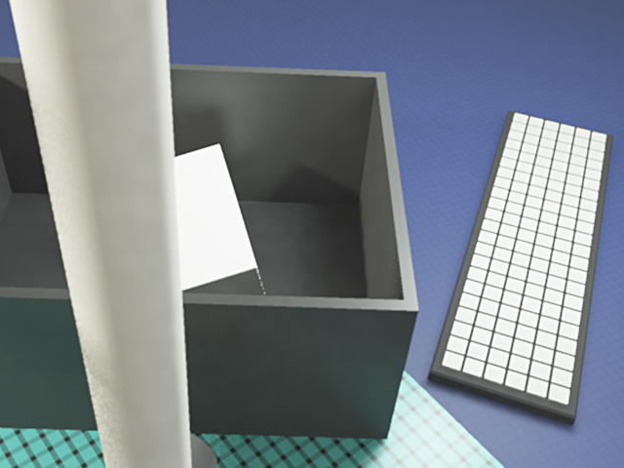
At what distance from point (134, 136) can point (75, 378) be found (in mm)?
395

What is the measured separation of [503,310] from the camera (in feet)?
2.520

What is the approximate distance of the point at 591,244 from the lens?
846mm

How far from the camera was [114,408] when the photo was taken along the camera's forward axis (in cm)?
37.8

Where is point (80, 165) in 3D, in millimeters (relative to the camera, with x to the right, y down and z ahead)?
(-80, -24, 271)

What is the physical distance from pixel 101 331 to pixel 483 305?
50.5cm

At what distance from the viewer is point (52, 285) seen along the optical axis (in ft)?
2.535

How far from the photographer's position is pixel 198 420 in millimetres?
656

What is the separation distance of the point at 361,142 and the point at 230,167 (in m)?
0.141

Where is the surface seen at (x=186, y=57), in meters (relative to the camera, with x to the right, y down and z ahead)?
(-0.171, -0.242, 1.082)

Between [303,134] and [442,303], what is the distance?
0.724 feet

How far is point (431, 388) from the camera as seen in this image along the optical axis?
71.9 cm

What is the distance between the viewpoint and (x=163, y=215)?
30.3 cm

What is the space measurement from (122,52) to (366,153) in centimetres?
59.7

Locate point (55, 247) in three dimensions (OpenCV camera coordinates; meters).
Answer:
(-0.264, 0.014, 0.809)

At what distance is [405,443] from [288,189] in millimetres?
312

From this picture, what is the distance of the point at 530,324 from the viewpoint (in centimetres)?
75.8

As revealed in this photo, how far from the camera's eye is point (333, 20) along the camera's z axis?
1.173 meters
